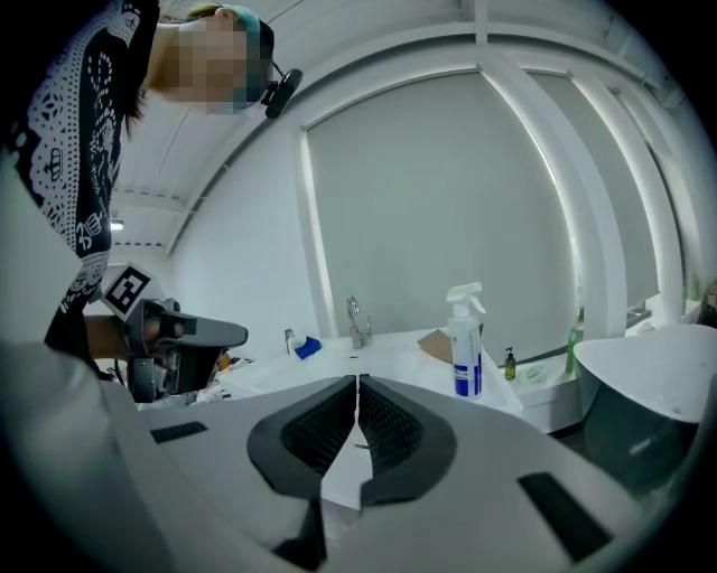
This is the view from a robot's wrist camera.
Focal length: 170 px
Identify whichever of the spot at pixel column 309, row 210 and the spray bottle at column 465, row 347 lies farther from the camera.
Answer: spot at pixel column 309, row 210
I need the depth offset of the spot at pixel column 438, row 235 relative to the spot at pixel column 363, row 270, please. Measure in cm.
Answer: -17.6
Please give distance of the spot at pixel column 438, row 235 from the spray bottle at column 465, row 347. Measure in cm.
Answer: 73.9
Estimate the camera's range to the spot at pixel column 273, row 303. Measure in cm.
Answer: 110.1
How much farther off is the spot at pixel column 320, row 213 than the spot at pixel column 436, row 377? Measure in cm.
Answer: 68.8
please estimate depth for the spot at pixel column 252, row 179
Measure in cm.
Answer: 118.4
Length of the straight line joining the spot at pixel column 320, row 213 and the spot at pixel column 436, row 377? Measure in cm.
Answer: 116.8
